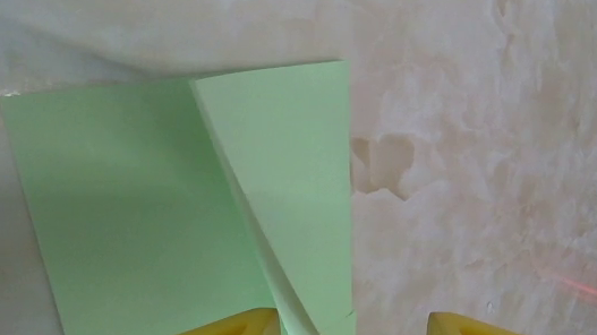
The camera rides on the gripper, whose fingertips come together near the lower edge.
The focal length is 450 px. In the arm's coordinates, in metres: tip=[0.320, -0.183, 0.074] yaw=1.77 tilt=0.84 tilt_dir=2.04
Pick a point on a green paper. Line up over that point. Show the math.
Green paper: at (147, 240)
Going straight down, the gripper lands at: (207, 248)
Gap right in the picture ≈ -0.017 m
Gap up in the picture ≈ 0.007 m
Picture right, in the arm's axes = (cos(yaw), sin(yaw)) = (cos(1.77), sin(1.77)) = (-0.198, 0.980)
Picture up, in the arm's axes = (-sin(yaw), cos(yaw)) = (-0.980, -0.198)
Move = gap right × picture right + gap up × picture up = -0.017 × (-0.198, 0.980) + 0.007 × (-0.980, -0.198) = (-0.003, -0.018) m
Target = tip + move = (0.320, -0.183) + (-0.003, -0.018) = (0.317, -0.201) m
Distance to move = √((-0.003)² + (-0.018)²) = 0.018 m
Already lined up (within 0.02 m)? 0.018 < 0.02, so yes
